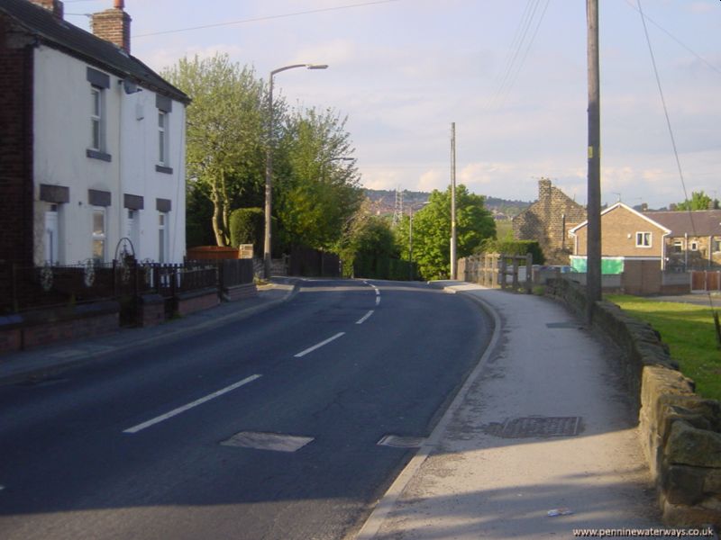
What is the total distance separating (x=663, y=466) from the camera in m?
5.85

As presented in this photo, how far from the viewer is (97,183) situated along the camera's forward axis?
2075 cm

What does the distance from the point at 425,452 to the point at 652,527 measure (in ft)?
9.18

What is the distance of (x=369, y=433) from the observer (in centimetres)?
916

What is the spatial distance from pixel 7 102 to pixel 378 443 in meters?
13.0

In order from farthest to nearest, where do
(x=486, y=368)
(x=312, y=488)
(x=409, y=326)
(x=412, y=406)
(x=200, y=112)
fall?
(x=200, y=112) → (x=409, y=326) → (x=486, y=368) → (x=412, y=406) → (x=312, y=488)

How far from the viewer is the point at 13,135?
17672mm

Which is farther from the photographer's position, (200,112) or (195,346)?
(200,112)

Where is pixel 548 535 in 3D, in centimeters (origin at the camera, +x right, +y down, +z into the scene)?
(128, 181, 560)

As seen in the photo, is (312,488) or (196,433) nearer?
(312,488)

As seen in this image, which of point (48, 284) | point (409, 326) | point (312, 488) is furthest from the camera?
point (409, 326)

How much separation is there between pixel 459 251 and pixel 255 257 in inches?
1567

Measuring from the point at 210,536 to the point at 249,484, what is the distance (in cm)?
129

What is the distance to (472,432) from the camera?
8.91 metres

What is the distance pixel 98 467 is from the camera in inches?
293

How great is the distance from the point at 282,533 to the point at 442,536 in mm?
1154

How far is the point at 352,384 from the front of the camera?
12.0 meters

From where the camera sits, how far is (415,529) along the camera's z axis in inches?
231

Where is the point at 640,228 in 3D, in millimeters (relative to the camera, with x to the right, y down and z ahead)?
(24723, -3702, 72625)

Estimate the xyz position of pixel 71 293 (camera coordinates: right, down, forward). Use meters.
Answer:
(-5.72, 0.47, 16.28)

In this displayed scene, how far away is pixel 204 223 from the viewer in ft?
144

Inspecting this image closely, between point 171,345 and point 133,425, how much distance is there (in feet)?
24.0

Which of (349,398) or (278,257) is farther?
(278,257)
